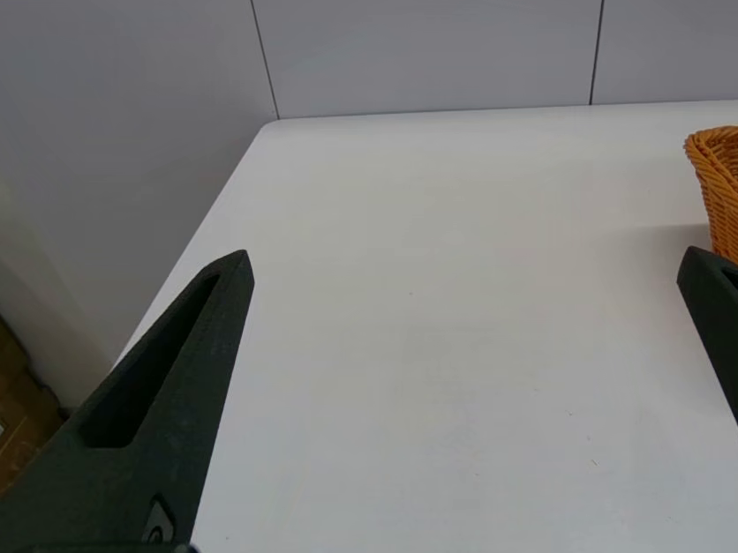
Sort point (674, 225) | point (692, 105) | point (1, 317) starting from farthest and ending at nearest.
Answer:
1. point (1, 317)
2. point (692, 105)
3. point (674, 225)

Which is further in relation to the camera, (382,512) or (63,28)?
(63,28)

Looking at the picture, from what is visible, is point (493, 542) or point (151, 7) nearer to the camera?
point (493, 542)

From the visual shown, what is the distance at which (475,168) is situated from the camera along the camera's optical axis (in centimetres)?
58.7

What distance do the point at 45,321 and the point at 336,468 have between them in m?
0.857

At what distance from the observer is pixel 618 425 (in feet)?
1.088

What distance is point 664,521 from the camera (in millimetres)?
283

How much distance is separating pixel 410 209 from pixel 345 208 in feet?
0.202

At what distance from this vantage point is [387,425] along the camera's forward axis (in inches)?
13.93

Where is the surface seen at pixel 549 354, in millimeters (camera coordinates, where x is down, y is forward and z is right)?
(54, 381, 125)

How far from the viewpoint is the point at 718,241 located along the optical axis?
1.301ft

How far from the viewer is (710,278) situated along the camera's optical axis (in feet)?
0.342

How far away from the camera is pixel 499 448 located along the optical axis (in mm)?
331

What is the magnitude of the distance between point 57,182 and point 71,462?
0.852 meters

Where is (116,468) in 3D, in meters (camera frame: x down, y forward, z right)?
(0.024, 0.073, -0.031)

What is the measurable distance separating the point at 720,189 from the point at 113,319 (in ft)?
3.004

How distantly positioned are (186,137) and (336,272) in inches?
15.28

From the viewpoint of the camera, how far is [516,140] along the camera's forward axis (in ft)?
2.045

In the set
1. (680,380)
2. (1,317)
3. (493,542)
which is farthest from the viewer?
(1,317)

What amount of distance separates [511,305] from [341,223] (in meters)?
0.185

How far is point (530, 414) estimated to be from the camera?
1.135ft

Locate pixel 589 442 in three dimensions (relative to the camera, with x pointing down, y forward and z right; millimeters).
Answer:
(100, 326, 132)
